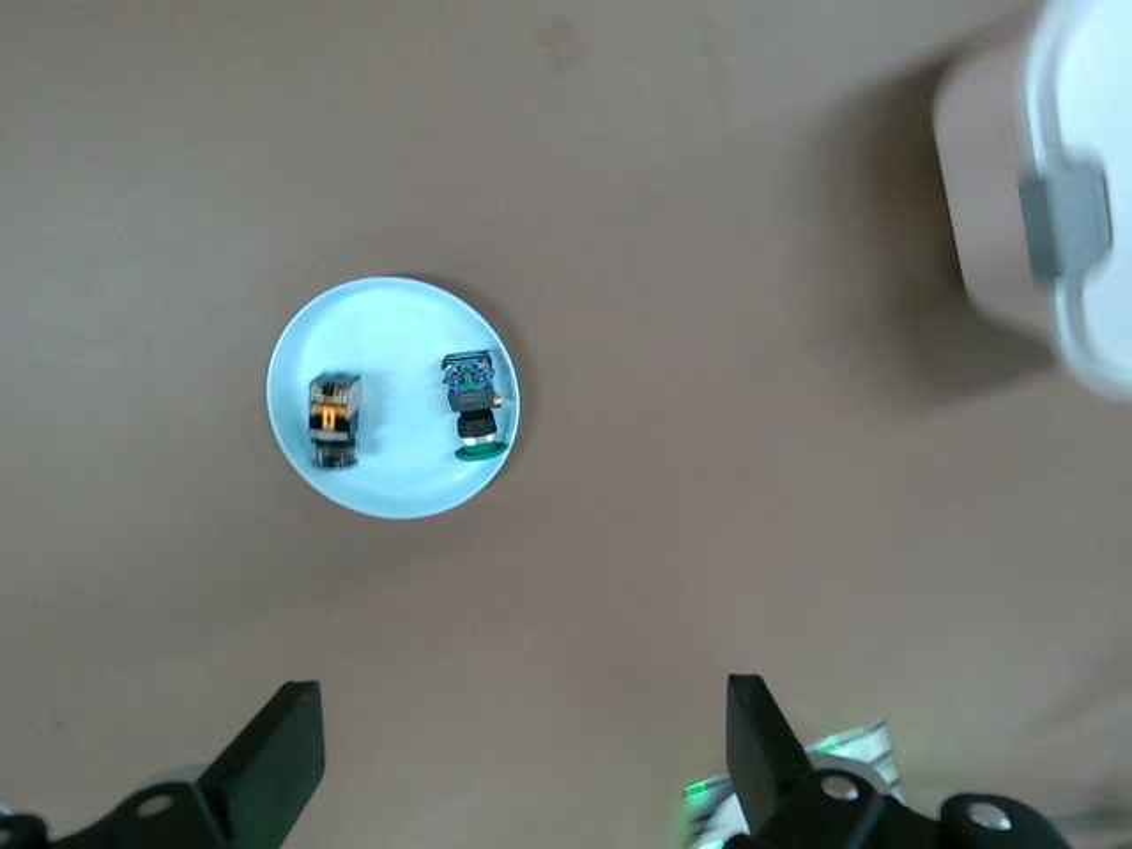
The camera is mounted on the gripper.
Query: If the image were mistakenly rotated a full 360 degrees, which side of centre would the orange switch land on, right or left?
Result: left
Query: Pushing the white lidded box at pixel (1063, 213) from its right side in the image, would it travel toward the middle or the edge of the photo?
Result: the middle
